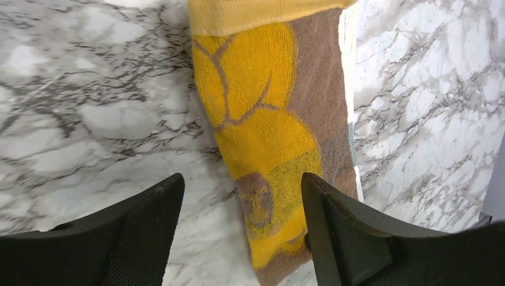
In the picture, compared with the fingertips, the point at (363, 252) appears lower.
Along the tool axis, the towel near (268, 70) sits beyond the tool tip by 67 millimetres.
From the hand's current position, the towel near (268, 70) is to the right.
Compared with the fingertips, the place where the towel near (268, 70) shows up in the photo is higher.
